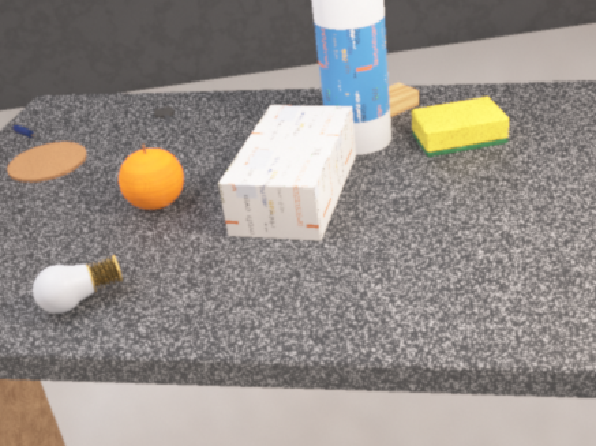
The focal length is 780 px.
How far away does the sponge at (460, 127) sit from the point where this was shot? 0.840 m
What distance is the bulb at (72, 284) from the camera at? 0.682 m
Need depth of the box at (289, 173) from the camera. 0.736 m
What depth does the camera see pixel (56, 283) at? 0.676 m
